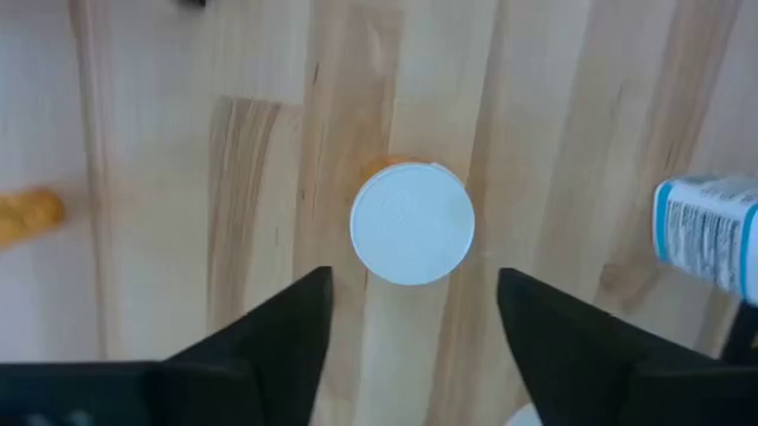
### If the white cap at (411, 214) is handed over to where the white bottle at (706, 205) sits, which way does it travel in the image, right or left?
right

### When the white cap at (411, 214) is pulled away from the white bottle at (706, 205), which side of the white cap at (411, 214) goes first, left or right?
left

